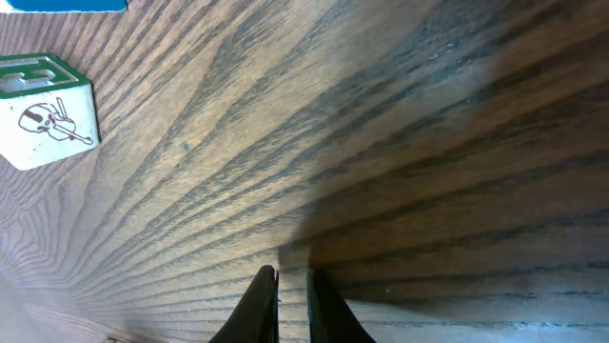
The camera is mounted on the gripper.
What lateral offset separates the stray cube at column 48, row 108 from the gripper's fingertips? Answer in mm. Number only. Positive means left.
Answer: 91
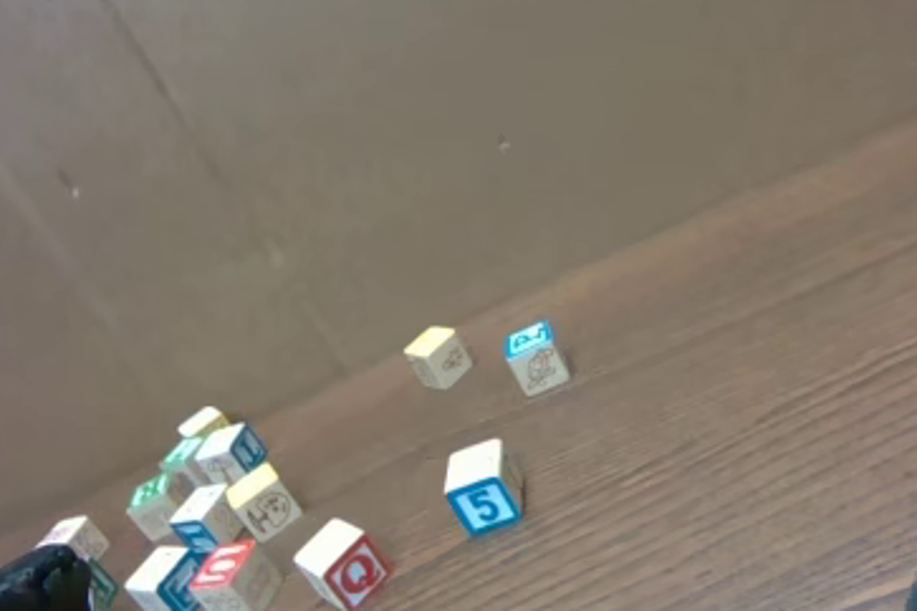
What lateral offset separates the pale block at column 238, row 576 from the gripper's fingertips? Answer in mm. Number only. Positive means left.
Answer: 148
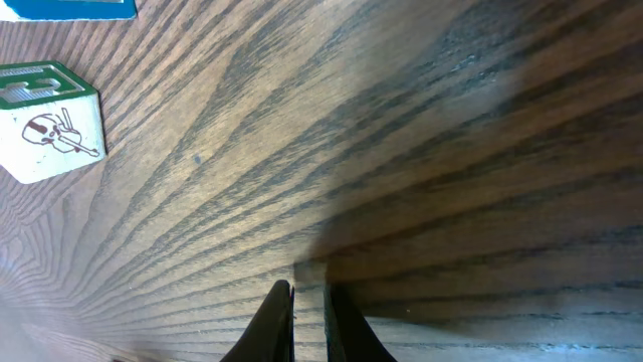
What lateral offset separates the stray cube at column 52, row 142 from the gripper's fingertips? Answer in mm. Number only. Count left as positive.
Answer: 94
